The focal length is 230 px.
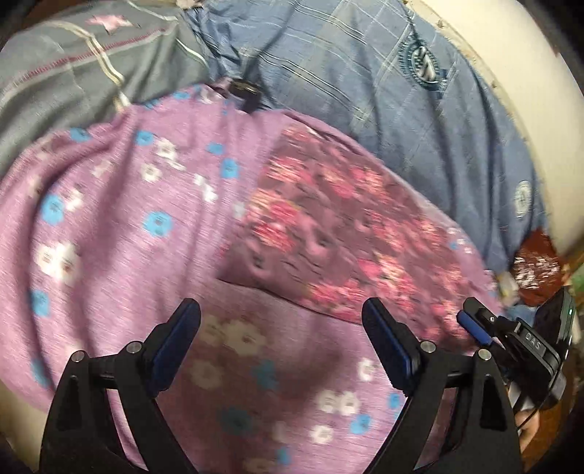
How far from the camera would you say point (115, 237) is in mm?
125

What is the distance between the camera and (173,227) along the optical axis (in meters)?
0.155

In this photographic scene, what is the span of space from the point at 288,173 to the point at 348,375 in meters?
0.199

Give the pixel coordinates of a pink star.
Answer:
(110, 23)

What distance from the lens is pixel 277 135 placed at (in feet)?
0.964

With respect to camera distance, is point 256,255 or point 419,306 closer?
point 256,255

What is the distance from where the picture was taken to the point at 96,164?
0.119 meters

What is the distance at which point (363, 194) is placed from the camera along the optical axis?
0.952 feet

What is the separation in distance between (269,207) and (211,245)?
60 mm

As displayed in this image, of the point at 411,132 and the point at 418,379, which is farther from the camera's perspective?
the point at 411,132

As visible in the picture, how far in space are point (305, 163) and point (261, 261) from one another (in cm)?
15.3

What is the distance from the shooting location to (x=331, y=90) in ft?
1.173

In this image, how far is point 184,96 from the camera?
232 millimetres

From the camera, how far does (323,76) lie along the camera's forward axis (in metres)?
0.346

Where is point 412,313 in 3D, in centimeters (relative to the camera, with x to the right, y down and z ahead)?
(14.1, 8.1, 20.6)

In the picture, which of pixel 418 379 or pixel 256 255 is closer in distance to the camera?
pixel 418 379

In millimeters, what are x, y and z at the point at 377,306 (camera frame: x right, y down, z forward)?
(44, 31, 95)

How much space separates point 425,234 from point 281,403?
13.84 inches
